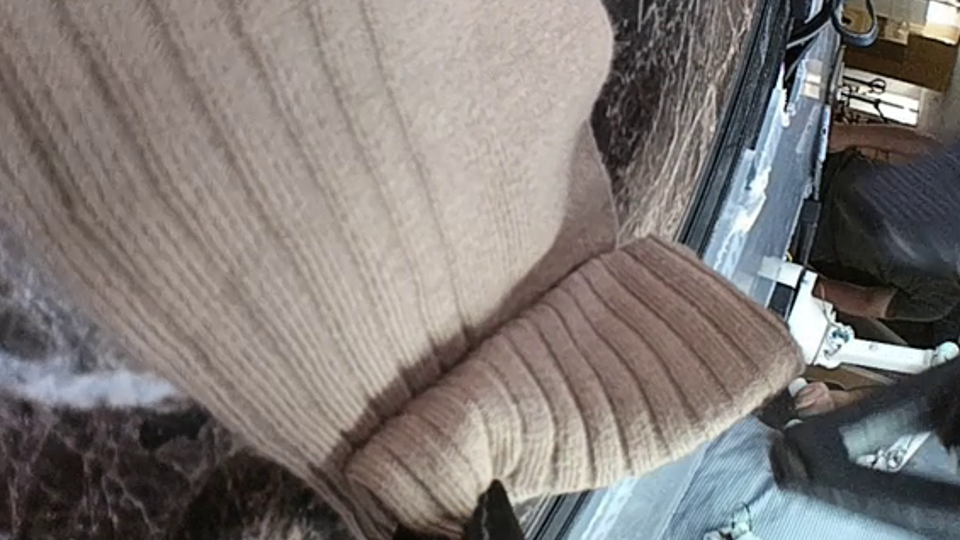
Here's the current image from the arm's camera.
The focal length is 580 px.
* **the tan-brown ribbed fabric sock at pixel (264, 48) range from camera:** 52mm
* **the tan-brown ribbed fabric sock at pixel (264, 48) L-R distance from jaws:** 19mm left
